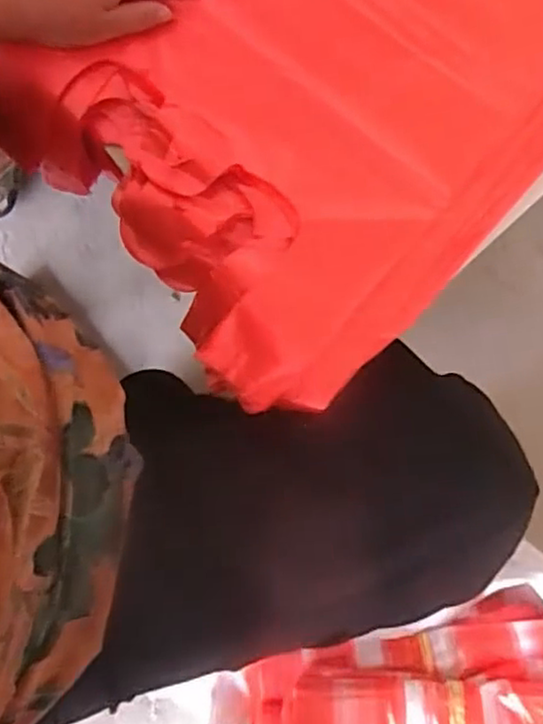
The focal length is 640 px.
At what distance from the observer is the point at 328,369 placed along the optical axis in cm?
49.0

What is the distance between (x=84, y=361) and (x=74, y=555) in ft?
0.39

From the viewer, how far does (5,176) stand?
840 mm

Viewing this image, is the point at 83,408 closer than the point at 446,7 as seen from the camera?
Yes

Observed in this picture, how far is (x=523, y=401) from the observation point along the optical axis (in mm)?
934

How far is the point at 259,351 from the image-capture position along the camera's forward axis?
19.02 inches

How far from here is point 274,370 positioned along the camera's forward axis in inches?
19.07

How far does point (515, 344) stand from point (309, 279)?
1.812 feet

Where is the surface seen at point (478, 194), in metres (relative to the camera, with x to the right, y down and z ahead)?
(0.167, -0.139, 0.495)

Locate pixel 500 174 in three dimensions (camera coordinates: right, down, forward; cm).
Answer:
(18.7, -15.7, 49.7)

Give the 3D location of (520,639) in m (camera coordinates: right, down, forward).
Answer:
(0.253, 0.264, 0.718)

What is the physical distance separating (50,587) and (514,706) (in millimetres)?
513

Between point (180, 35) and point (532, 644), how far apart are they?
2.218 ft

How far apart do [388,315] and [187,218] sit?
0.562 ft

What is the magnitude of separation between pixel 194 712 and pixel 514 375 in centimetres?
60.7

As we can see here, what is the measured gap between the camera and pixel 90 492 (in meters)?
0.43

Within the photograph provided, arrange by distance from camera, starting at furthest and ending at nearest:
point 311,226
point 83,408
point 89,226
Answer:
point 89,226, point 311,226, point 83,408

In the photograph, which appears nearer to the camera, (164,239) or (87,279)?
(164,239)

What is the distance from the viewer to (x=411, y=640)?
72.2cm

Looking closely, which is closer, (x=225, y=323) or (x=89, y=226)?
(x=225, y=323)

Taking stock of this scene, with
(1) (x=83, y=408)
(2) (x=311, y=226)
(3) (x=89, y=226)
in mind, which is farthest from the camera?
(3) (x=89, y=226)

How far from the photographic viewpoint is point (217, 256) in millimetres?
496

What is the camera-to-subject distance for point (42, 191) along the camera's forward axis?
87.5cm
